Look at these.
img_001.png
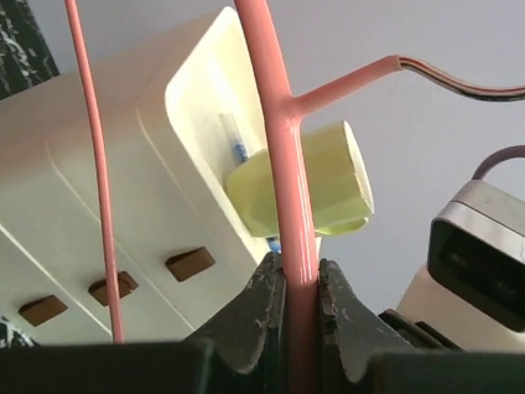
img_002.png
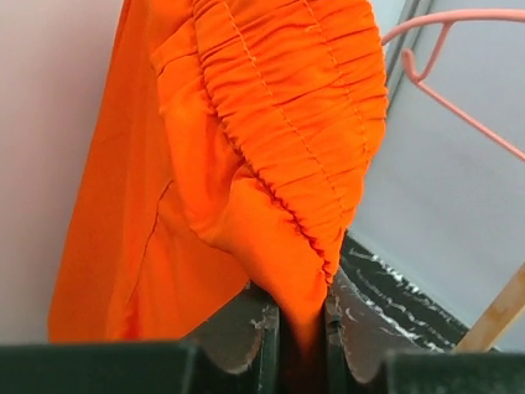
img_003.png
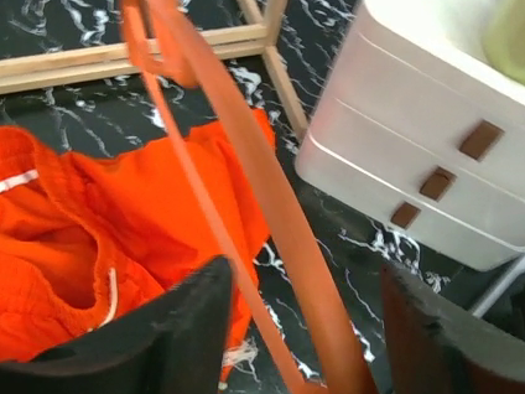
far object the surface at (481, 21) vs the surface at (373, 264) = The surface at (373, 264)
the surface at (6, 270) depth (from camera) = 42.4 cm
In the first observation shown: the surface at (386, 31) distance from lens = 62.5 cm
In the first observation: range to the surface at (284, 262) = 12.3 cm
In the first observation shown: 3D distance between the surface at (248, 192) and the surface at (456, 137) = 37.8 cm
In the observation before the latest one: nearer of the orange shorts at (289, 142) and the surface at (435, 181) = The orange shorts at (289, 142)
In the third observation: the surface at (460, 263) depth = 54.9 cm
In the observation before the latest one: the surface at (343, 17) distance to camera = 11.7 cm
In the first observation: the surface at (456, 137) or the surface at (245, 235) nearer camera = The surface at (245, 235)
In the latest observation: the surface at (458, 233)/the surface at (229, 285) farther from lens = The surface at (458, 233)
